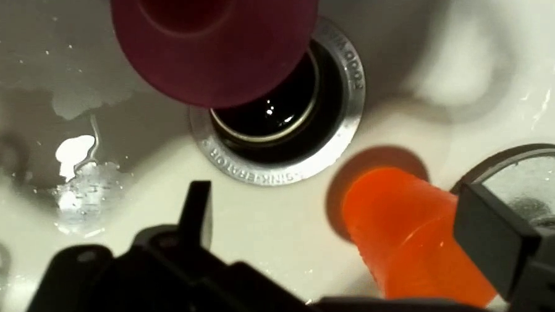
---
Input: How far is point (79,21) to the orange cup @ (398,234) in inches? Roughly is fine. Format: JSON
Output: {"result_in": 8}
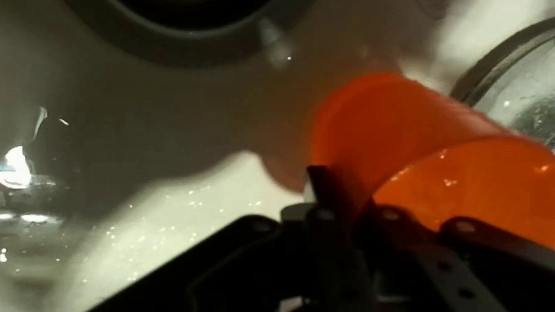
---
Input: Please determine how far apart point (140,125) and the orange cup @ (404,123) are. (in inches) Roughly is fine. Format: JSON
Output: {"result_in": 4}
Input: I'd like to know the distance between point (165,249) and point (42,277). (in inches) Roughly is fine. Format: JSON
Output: {"result_in": 2}
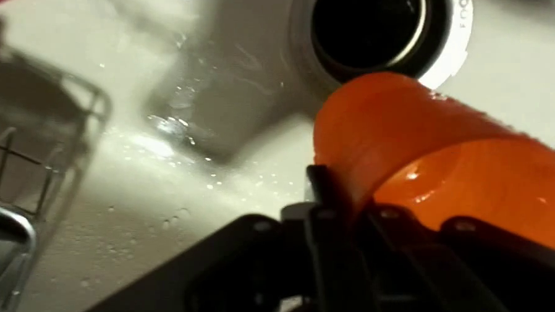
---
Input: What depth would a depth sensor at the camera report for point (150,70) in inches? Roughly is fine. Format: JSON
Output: {"result_in": 11}
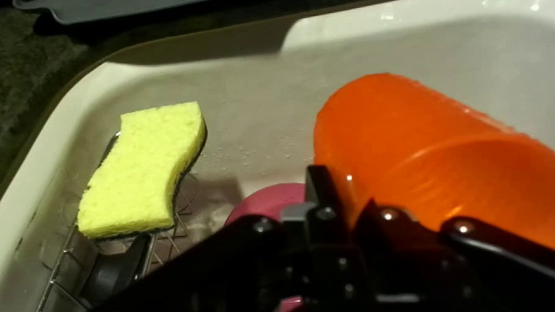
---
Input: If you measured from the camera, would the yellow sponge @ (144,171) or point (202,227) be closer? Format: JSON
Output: {"result": "yellow sponge @ (144,171)"}
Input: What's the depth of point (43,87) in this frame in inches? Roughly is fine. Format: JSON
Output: {"result_in": 13}
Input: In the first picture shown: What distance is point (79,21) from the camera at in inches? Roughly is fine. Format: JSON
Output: {"result_in": 9}
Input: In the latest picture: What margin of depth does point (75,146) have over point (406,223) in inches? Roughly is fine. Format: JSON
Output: {"result_in": 9}
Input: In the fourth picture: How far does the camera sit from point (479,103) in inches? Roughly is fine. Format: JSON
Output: {"result_in": 16}
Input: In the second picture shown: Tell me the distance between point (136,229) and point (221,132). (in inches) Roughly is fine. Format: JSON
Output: {"result_in": 2}
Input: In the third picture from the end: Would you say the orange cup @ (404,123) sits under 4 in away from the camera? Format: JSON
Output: {"result": false}
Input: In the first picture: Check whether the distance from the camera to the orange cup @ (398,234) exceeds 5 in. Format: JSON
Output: {"result": true}
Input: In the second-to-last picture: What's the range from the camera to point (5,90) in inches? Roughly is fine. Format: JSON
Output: {"result_in": 11}
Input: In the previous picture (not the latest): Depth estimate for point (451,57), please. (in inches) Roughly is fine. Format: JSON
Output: {"result_in": 12}
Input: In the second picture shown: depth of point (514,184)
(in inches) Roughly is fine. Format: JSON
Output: {"result_in": 7}
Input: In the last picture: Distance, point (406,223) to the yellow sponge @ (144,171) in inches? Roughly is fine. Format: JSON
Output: {"result_in": 9}
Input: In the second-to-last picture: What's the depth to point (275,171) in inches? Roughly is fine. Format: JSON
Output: {"result_in": 13}
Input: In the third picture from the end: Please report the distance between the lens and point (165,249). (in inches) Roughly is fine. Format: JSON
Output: {"result_in": 8}
